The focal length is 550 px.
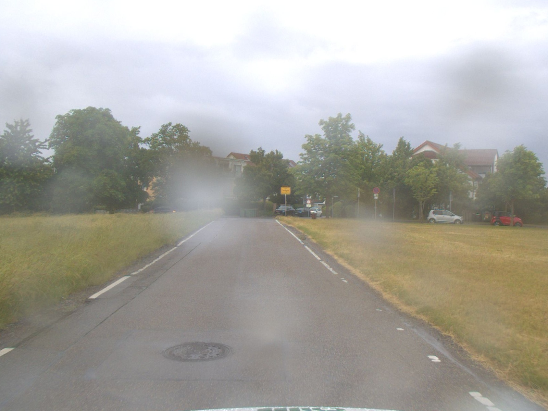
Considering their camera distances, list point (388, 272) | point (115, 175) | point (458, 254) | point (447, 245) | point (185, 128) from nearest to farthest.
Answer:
1. point (388, 272)
2. point (458, 254)
3. point (447, 245)
4. point (115, 175)
5. point (185, 128)

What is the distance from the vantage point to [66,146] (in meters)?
53.0

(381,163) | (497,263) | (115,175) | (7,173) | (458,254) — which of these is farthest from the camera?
(381,163)

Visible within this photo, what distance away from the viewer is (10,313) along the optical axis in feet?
24.6

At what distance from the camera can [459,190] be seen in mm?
64432

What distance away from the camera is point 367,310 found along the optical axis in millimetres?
8076

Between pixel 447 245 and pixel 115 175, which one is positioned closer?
pixel 447 245

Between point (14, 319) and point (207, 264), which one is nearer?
point (14, 319)

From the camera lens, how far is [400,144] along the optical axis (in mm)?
69111

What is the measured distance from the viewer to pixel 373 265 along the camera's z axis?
1361 cm

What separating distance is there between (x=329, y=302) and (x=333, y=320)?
4.27ft

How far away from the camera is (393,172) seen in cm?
6850

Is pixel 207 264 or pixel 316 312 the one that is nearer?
pixel 316 312

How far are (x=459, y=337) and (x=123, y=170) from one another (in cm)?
5756

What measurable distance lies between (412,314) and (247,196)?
66.3 meters

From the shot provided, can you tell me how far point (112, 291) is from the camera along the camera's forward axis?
10.0 metres

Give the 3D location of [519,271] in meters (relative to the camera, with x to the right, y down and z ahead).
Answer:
(5.31, 1.36, 11.99)

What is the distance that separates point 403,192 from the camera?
6200cm

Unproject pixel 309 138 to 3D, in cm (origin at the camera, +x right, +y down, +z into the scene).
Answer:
(340, -617, 5368)

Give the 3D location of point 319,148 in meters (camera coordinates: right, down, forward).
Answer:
(4.42, -5.30, 53.64)

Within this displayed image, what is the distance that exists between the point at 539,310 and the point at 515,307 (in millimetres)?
319

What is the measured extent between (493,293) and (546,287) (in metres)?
1.24

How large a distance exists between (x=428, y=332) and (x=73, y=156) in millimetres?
49675
